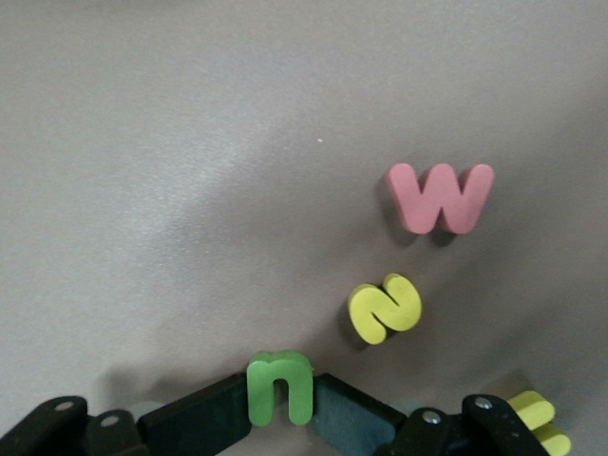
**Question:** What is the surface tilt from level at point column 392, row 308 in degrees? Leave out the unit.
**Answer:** 4

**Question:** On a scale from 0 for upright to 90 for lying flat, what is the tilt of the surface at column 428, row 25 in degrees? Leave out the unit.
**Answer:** 90

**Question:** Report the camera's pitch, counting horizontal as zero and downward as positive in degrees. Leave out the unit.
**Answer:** 87

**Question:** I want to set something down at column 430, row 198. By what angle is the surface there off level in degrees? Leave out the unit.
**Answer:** 1

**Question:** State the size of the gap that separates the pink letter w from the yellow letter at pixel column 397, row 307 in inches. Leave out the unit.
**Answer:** 0.6

